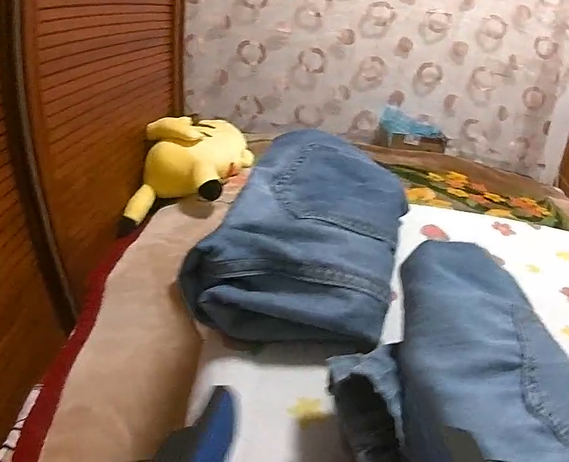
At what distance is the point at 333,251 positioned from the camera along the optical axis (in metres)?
0.281

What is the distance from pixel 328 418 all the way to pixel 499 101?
2135 mm

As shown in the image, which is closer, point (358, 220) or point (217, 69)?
point (358, 220)

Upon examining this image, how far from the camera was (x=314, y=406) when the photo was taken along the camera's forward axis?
0.748 feet

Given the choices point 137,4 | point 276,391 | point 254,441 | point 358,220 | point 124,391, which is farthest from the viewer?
point 137,4

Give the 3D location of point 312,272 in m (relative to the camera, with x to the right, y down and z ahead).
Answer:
(0.019, 0.028, 0.268)

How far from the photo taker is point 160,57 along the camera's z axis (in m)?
0.973

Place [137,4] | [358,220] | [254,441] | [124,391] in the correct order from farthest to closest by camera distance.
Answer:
[137,4] > [124,391] > [358,220] > [254,441]

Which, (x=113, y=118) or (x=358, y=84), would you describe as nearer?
(x=113, y=118)

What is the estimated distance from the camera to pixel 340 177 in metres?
0.387

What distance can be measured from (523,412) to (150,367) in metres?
0.493

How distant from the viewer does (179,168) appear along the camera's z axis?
2.926 ft

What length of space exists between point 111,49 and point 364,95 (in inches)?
58.36

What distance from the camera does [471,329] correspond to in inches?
6.31

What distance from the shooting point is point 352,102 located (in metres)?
1.977

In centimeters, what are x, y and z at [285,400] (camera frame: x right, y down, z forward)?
(0.0, 10.5, 23.2)

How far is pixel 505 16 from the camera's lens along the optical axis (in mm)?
1631

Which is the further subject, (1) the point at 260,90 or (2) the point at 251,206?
(1) the point at 260,90

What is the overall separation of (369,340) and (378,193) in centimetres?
15.7

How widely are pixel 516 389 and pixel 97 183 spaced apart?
0.806 meters

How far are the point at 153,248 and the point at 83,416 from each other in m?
0.358

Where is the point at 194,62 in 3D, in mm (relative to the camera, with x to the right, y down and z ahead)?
(-484, -911, 1961)

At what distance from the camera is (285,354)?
0.264 m
